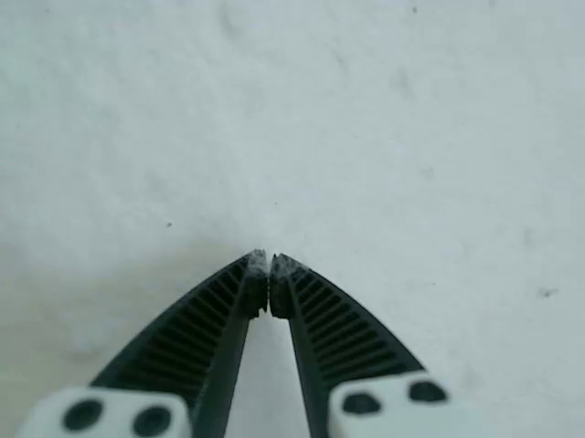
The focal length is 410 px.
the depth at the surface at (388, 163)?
6.7 inches
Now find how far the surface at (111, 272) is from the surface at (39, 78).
3.0 inches
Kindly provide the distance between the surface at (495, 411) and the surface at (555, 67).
5.9 inches
